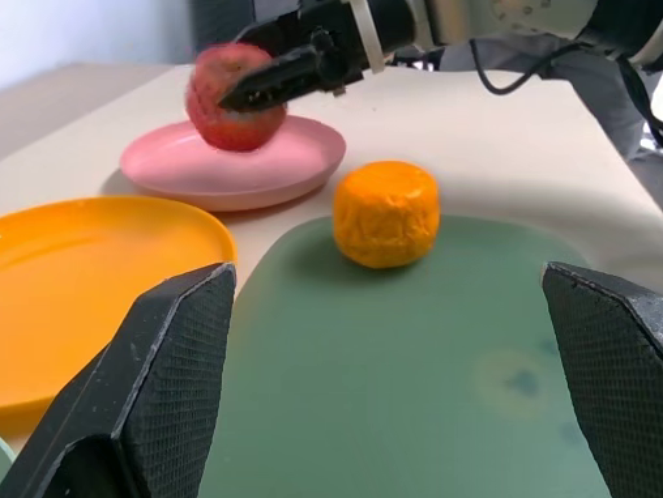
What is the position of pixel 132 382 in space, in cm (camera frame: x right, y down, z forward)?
(-2.4, 1.6, 6.3)

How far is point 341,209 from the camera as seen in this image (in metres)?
0.32

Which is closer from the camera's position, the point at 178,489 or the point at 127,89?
the point at 178,489

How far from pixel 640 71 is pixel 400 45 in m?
0.17

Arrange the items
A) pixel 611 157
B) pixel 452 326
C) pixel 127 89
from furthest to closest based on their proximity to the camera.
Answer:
pixel 127 89
pixel 611 157
pixel 452 326

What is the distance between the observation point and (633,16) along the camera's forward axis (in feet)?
0.98

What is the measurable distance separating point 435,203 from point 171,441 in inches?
10.39

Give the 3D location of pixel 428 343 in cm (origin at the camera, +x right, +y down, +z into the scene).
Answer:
(5.2, 5.0, 27.7)

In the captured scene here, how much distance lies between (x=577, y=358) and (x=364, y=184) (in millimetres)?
228

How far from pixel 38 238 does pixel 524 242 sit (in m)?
0.35

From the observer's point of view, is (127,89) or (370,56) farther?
(127,89)

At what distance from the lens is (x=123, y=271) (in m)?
0.34

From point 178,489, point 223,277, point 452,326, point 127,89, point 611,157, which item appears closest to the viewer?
point 178,489

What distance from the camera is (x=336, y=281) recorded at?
0.33 metres

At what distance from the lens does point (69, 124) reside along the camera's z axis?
2.034 feet

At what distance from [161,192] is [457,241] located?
22.3 centimetres

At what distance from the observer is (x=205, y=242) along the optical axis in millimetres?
349

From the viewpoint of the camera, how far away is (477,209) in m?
0.40

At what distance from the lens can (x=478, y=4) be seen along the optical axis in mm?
308

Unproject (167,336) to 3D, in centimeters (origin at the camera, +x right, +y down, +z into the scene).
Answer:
(-2.2, 1.2, 7.0)

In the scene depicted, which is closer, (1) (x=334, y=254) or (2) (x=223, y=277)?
(2) (x=223, y=277)

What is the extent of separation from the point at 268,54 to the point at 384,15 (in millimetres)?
82

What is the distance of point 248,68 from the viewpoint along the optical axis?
1.099 feet
